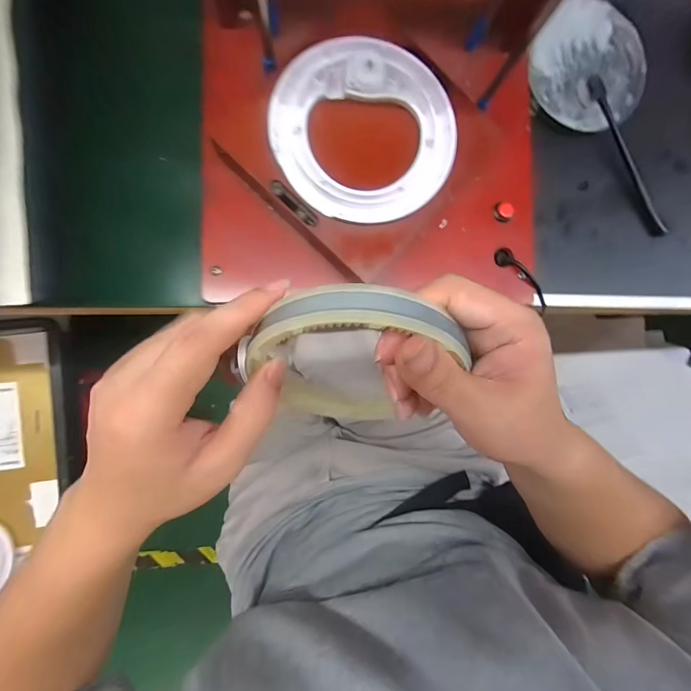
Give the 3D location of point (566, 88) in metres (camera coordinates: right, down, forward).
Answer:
(0.227, -0.265, 0.344)

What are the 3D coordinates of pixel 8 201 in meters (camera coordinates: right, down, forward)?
(-0.220, -0.095, 0.223)

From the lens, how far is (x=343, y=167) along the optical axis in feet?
0.805

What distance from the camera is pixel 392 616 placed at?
0.828 feet

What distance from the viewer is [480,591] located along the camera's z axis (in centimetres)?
24.0

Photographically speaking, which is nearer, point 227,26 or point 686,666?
point 686,666

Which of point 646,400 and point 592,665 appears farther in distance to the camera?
point 646,400

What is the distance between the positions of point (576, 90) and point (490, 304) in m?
0.345

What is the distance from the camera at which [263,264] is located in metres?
0.275

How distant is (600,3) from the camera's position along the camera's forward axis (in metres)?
0.330

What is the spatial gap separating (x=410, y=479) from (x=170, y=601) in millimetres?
746

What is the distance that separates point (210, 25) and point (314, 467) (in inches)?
17.66

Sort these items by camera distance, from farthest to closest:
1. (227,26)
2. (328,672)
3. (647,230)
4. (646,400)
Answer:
(646,400) > (647,230) > (227,26) > (328,672)

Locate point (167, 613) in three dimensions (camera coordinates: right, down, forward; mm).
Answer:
(-404, 606, 793)

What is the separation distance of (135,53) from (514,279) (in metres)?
0.451

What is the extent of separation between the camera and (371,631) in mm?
246

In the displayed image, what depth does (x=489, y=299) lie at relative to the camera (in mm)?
163

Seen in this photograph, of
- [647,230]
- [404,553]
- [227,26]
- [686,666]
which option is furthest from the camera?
[647,230]

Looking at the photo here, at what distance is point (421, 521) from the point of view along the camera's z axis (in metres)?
0.356

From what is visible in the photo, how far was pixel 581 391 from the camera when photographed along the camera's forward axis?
0.859m

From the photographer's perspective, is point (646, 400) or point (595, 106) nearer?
point (595, 106)

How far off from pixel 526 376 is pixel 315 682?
0.235 metres

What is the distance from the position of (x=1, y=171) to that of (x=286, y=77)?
0.653 ft
